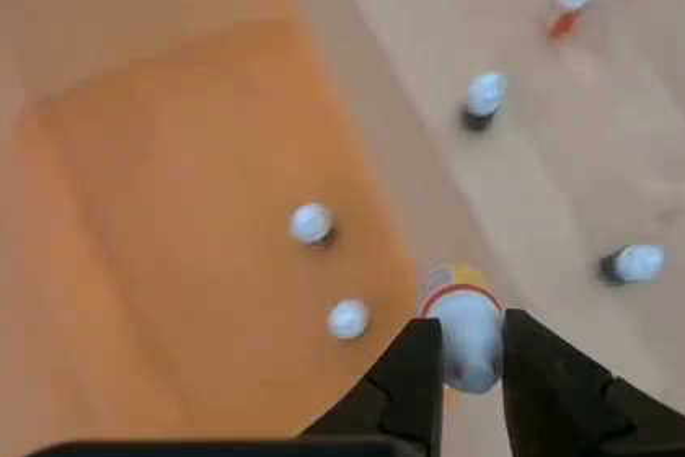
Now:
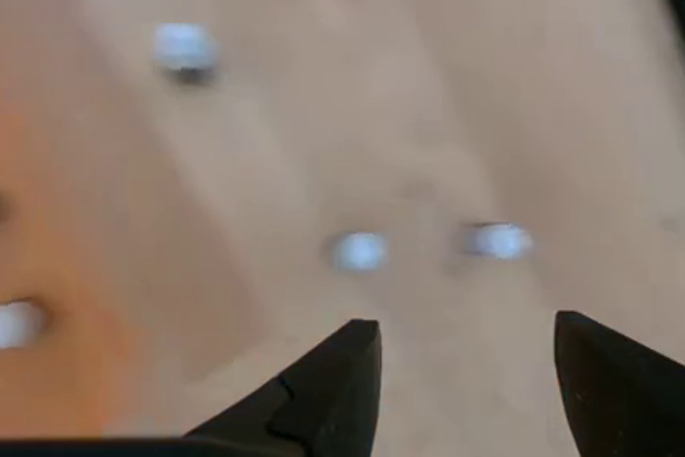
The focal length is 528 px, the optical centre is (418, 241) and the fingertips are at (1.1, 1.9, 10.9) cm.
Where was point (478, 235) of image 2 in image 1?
out of view
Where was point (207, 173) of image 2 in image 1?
[490, 202]
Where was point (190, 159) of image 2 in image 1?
[476, 190]
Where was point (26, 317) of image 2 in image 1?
[363, 312]
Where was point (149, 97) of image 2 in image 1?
[442, 140]
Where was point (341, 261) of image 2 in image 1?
[606, 281]
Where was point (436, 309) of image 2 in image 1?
out of view
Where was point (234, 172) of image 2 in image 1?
[511, 201]
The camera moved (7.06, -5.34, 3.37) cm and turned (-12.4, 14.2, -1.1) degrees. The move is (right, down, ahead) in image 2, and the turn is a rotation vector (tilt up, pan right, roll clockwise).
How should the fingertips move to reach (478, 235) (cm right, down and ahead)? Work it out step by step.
Match in image 1: out of view, so can't triangulate
Depth ~ 29.7 cm
Right of the camera = (x - centre x) * depth / focal length = (478 - 418) * 29.7 / 528 = 3.4 cm
Down from the camera = (y - centre y) * depth / focal length = (235 - 241) * 29.7 / 528 = -0.3 cm
From the fingertips = (right, down, depth) - fingertips = (3.4, -0.3, 29.7) - (1.1, 1.9, 10.9) = (2.3, -2.2, 18.8) cm
Between the fingers? no
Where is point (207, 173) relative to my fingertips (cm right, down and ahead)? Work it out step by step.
Match in image 1: (490, 202)
Lens distortion: small
Corrected for the turn = (490, 202) rotated by (12.4, -14.2, 1.1) degrees = (360, 83)
Disparity in x = 360 - 207 = 153 px
Pixels from centre = 360 - 418 = -58 px
Depth = (focal length * move right - pixels from centre * move ahead) / disparity = (528 * 7.06 - (-58) * 3.37) / 153 = (3727.68 - (-195.46)) / 153 = 3923.14 / 153 = 25.6 cm
Right of the camera = (x - centre x) * depth / focal length = (207 - 418) * 25.6 / 528 = -10.2 cm
Down from the camera = (y - centre y) * depth / focal length = (173 - 241) * 25.6 / 528 = -3.3 cm
From the fingertips = (right, down, depth) - fingertips = (-10.2, -3.3, 25.6) - (1.1, 1.9, 10.9) = (-11.3, -5.2, 14.7) cm
Between the fingers? no
